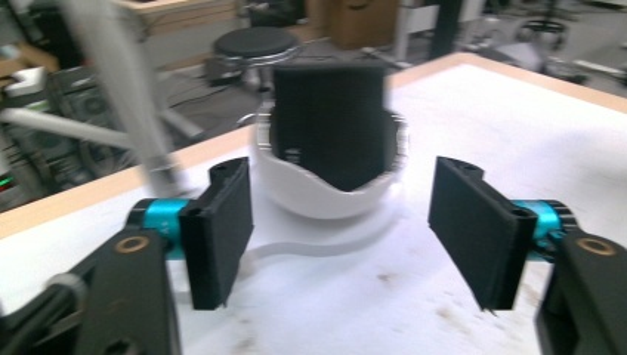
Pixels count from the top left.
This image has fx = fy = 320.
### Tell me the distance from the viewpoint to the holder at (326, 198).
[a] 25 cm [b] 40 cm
a

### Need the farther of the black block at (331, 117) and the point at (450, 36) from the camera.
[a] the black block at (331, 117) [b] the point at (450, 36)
b

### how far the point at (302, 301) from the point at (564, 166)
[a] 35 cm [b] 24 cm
a

